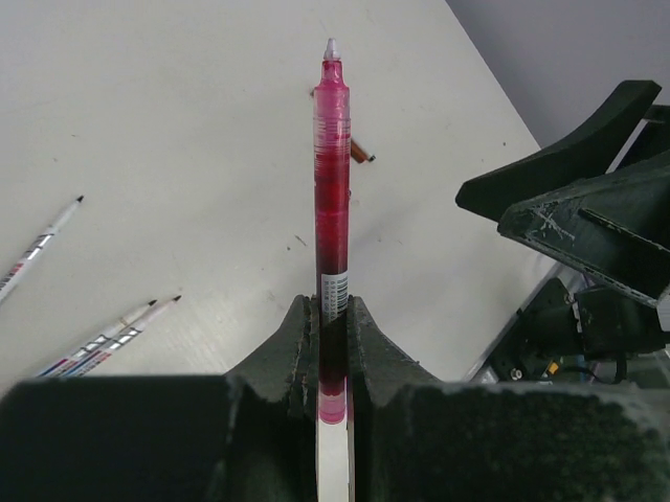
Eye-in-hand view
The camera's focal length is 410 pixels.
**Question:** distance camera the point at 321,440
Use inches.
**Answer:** It's about 14.7 inches away.

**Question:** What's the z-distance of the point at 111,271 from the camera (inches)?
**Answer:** About 13.0 inches.

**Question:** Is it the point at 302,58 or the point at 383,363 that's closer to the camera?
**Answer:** Pretty sure it's the point at 383,363.

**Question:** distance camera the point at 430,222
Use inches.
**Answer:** Depth: 20.3 inches.

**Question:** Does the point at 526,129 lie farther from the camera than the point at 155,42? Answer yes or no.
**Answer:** yes

